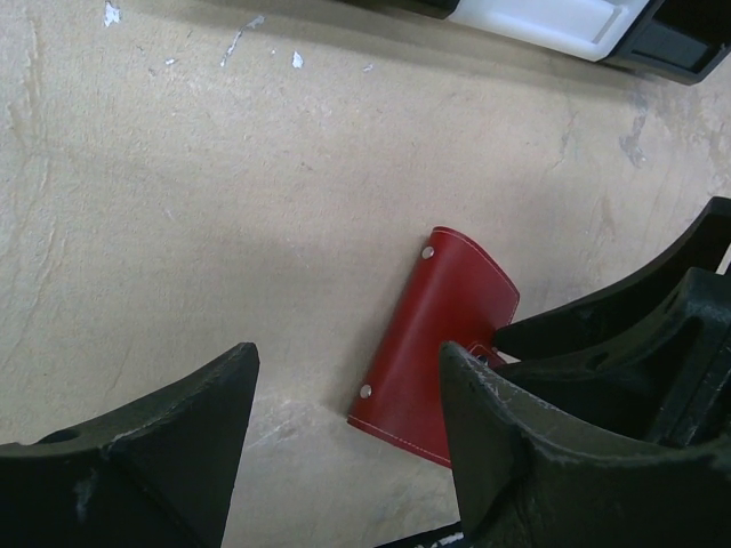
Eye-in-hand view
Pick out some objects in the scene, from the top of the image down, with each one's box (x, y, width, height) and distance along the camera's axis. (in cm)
black and white device: [418, 0, 313, 83], 29.3 cm
red leather case: [348, 227, 171, 240], 21.8 cm

